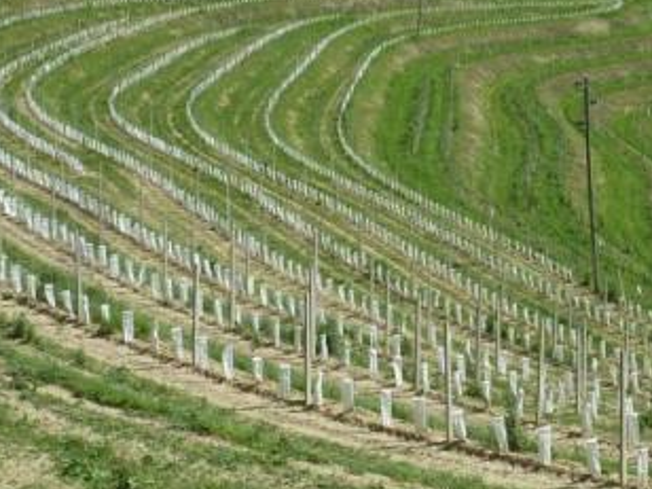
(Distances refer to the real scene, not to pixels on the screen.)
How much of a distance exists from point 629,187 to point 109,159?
23882 mm

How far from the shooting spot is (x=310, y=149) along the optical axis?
180 feet

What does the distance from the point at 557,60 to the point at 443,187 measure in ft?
82.9

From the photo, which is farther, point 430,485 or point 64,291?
point 64,291

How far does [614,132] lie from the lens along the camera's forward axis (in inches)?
2635

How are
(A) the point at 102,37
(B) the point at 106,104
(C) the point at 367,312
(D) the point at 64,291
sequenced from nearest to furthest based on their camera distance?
(D) the point at 64,291 < (C) the point at 367,312 < (B) the point at 106,104 < (A) the point at 102,37

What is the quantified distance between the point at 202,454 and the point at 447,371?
4.34 metres

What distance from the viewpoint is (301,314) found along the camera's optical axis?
1172 inches

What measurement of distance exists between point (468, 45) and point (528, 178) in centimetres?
2082

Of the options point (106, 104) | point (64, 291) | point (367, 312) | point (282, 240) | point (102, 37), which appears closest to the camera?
point (64, 291)

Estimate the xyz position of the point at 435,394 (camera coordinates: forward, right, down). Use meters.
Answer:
(25.81, 1.97, 2.71)

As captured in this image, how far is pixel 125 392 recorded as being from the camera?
71.3 feet

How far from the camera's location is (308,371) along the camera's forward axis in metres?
23.0

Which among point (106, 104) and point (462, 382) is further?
point (106, 104)

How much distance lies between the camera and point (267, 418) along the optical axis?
22440 mm

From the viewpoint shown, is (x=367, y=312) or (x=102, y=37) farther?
(x=102, y=37)

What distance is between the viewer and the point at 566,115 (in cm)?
6850

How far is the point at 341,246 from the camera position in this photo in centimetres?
4069

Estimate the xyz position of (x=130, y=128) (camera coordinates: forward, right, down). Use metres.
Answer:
(50.35, -6.82, -4.08)

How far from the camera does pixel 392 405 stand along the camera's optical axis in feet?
77.9

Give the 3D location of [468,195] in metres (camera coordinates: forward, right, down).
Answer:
(53.97, 5.42, -1.84)

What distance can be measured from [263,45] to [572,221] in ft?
68.7

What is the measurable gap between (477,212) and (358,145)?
8151 millimetres
